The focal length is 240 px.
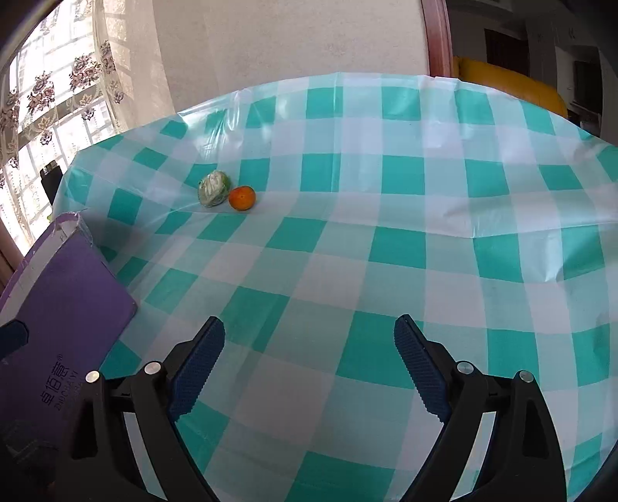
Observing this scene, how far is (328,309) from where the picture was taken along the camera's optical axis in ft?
0.628

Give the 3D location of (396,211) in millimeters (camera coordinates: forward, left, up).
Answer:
(269, -103, 53)

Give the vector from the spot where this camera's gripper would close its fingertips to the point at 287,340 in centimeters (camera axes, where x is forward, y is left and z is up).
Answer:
(4.7, 1.9, -2.8)

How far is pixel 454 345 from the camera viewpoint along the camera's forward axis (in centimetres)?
14.7

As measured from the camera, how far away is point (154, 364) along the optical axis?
67 mm

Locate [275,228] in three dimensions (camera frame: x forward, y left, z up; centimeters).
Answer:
(28.5, 4.2, 3.4)

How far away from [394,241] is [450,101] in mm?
229

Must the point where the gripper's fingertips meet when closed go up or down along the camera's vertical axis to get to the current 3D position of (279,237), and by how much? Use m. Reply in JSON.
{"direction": "up", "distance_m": 0.058}

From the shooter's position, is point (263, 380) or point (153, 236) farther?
point (153, 236)

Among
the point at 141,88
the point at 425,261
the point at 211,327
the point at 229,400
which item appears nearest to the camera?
the point at 211,327

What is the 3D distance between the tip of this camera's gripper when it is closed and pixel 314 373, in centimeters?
5.2

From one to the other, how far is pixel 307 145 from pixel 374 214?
0.470ft

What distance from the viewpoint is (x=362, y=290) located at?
20.0 cm

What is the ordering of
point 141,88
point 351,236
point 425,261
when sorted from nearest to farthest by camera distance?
point 425,261
point 351,236
point 141,88

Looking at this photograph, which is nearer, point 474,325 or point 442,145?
point 474,325

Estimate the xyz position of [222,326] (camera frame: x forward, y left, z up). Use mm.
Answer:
(109, 44, -35)

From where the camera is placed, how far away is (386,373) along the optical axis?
144 mm

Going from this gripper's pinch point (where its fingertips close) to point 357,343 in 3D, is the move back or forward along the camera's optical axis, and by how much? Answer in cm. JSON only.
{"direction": "forward", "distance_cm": 3.6}

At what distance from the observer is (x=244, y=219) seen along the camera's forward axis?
31.2 cm

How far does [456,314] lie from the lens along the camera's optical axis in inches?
6.50

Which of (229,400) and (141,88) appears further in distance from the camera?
(141,88)

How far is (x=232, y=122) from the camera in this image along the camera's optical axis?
366mm

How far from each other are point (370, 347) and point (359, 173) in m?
0.225

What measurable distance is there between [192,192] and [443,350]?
41.9 centimetres

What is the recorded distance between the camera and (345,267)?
0.732 feet

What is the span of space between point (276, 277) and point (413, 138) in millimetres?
252

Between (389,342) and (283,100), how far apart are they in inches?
14.48
